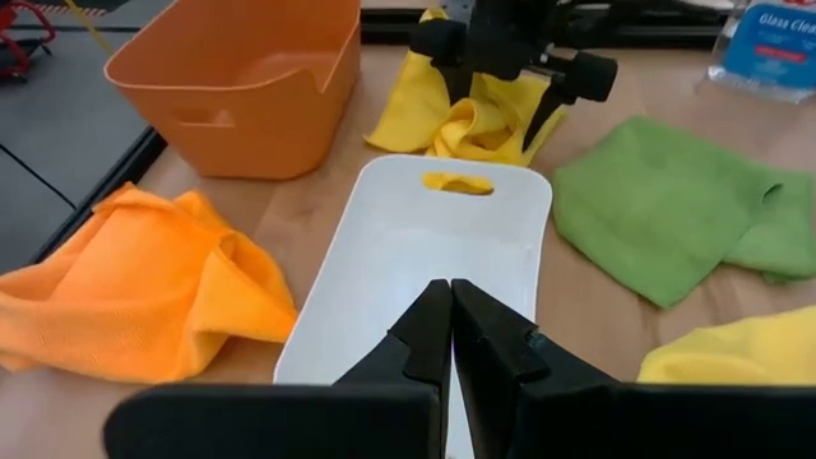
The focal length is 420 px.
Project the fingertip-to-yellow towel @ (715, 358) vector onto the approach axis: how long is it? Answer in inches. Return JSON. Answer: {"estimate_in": 3.4}
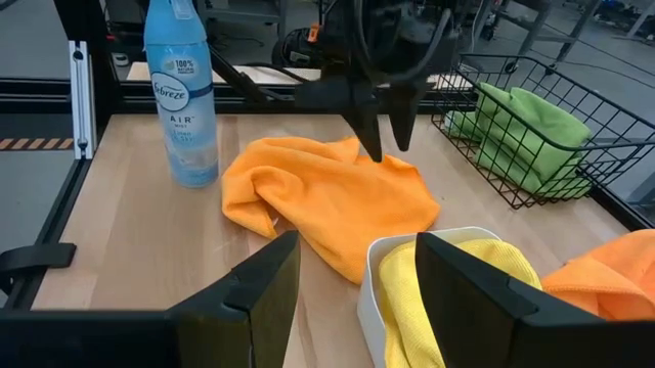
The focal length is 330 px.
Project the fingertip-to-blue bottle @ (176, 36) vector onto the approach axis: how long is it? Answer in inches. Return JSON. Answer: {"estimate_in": 8.9}
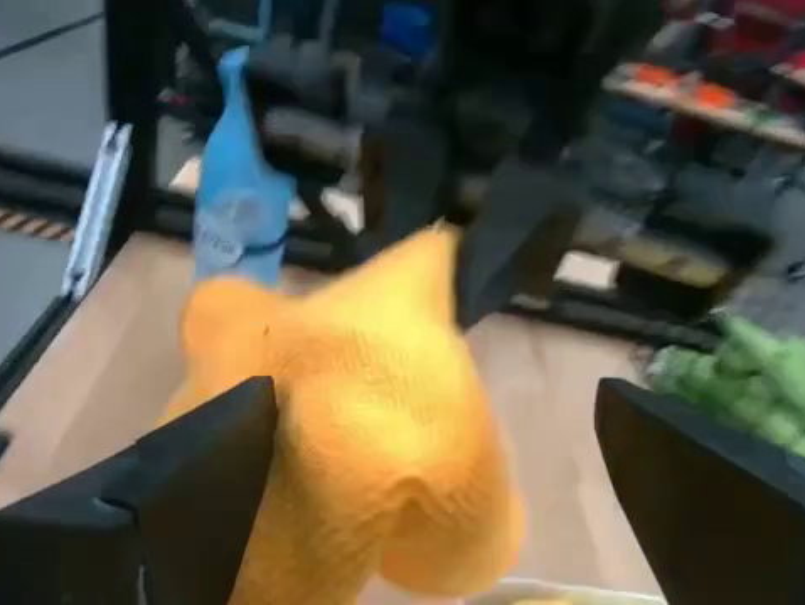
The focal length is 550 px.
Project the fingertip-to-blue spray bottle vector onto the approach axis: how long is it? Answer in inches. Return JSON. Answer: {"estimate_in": 9.0}
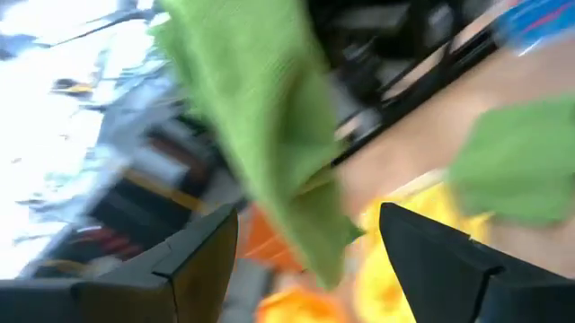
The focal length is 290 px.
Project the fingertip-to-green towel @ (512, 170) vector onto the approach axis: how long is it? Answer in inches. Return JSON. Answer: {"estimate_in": 9.2}
